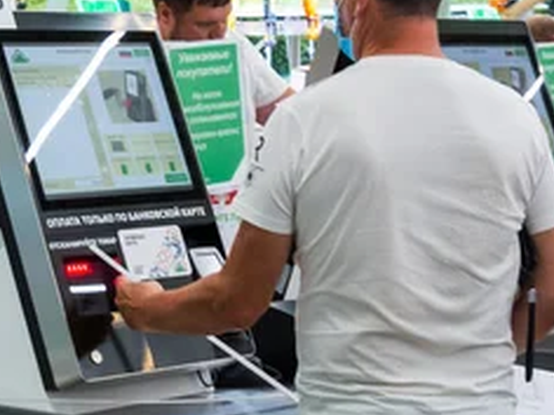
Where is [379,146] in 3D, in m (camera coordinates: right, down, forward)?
(0.14, -0.08, 2.45)

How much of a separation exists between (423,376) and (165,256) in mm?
839

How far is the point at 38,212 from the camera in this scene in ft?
9.92

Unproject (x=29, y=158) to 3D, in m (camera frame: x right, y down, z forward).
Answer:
(-0.42, -0.08, 3.06)

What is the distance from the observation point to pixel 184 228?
3.29m

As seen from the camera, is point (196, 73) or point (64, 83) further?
point (196, 73)

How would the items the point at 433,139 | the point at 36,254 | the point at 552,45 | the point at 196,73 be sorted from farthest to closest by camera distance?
the point at 552,45, the point at 196,73, the point at 36,254, the point at 433,139

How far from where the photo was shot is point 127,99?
3312 mm

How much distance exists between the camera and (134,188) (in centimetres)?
323

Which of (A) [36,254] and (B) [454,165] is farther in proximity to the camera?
(A) [36,254]

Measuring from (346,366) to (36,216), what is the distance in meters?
0.74

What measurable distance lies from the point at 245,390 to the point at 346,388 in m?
0.82

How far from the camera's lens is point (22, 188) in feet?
9.99

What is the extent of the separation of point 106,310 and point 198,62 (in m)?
1.37

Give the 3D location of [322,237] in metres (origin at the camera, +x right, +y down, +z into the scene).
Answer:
(0.06, 0.04, 2.49)

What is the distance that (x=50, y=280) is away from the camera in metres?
2.98

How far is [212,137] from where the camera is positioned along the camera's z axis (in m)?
4.35

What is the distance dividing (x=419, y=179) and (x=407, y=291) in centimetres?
15

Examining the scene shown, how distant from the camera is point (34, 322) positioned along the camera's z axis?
298cm

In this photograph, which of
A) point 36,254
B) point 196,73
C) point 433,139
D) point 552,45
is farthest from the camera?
point 552,45

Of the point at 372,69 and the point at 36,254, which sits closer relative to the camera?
the point at 372,69

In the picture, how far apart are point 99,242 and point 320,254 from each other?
0.69m

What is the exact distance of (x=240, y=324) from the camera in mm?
2608
